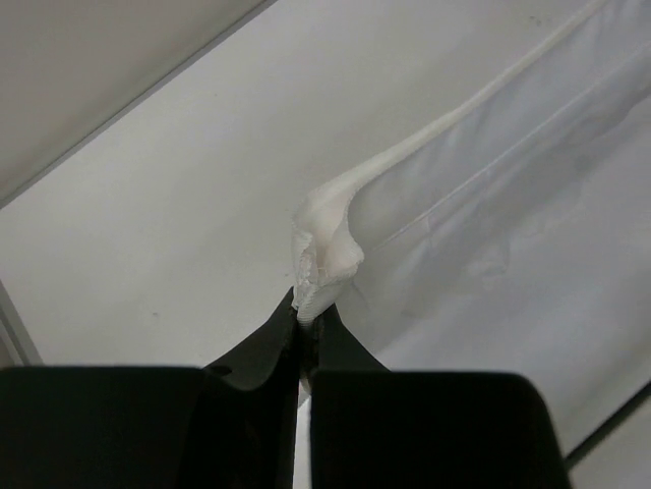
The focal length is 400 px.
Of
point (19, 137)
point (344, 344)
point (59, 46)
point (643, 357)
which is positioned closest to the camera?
point (344, 344)

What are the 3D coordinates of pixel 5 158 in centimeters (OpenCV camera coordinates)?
(-43.7, -12.3, 53.9)

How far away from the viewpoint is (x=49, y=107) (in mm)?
523

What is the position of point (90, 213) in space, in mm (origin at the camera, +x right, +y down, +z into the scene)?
(-328, -49, 552)

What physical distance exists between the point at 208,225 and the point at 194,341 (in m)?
0.15

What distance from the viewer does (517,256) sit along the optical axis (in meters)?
0.46

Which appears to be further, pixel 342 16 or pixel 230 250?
pixel 342 16

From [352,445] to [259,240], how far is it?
1.610 feet

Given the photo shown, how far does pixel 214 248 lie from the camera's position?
51.8 cm

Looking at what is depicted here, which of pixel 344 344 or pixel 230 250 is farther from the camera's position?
pixel 230 250

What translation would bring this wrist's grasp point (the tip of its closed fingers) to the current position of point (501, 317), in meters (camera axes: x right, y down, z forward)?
(0.206, 0.061, 0.301)

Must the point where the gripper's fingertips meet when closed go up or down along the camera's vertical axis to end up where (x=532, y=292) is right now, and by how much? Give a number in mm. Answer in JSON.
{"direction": "down", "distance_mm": 34}

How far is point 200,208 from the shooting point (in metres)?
0.53

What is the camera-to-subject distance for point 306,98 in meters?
0.56

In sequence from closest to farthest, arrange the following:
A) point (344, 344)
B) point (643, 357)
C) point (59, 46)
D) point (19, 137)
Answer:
point (344, 344), point (643, 357), point (59, 46), point (19, 137)

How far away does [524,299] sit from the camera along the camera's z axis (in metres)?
0.45

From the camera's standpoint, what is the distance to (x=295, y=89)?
0.56 metres

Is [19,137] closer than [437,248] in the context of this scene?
No

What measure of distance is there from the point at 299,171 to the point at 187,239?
17.3 cm

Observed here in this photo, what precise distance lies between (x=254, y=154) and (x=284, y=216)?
101 mm

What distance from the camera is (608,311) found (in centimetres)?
44.4

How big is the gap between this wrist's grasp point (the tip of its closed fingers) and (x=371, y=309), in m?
0.30

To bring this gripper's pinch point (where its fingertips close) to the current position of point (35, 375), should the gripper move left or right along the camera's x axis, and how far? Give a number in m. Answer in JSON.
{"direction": "left", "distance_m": 0.019}

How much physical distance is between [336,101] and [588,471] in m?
0.52

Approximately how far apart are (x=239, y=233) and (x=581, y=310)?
41.6 cm

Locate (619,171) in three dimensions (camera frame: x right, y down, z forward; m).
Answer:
(0.356, -0.093, 0.478)

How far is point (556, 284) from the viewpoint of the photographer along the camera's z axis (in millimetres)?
454
